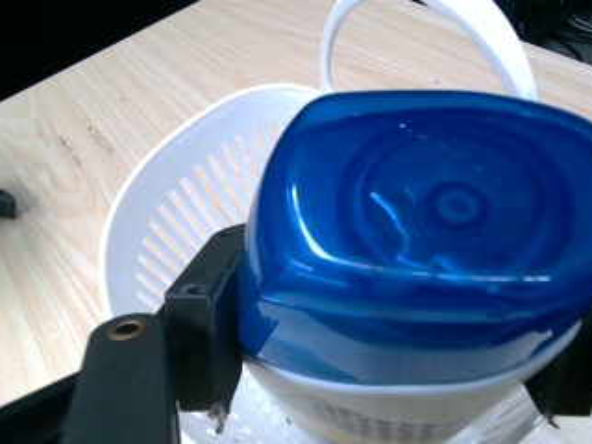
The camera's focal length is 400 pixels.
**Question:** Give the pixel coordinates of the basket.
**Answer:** (180, 209)

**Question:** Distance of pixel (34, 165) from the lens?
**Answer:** 349 mm

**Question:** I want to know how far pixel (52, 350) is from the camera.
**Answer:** 241 mm

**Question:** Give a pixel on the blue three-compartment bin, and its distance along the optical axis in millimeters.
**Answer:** Not in the image

